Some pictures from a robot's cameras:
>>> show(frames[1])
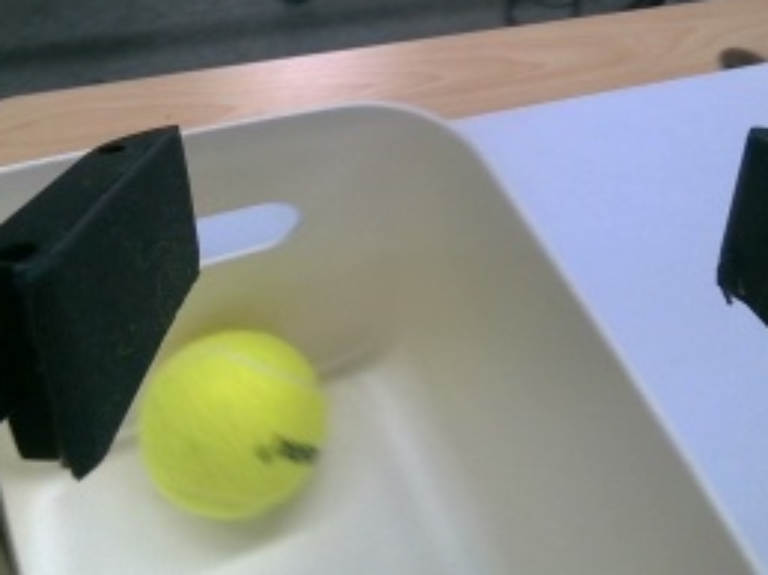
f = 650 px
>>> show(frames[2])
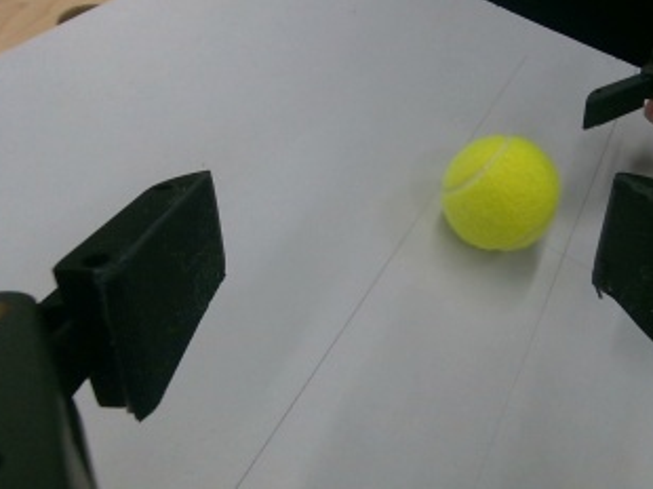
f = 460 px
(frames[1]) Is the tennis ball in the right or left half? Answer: left
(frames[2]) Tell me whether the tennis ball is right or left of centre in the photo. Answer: right
